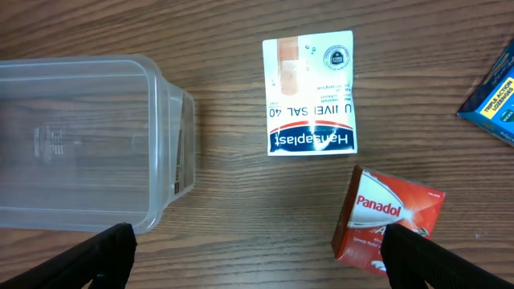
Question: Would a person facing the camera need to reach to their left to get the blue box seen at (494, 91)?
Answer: yes

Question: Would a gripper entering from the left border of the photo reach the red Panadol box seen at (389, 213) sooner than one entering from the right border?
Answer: no

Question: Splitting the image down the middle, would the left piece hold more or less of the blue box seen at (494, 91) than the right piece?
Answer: less

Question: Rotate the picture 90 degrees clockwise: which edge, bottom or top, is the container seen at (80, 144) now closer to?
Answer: top

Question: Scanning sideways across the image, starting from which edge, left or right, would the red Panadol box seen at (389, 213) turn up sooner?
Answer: right

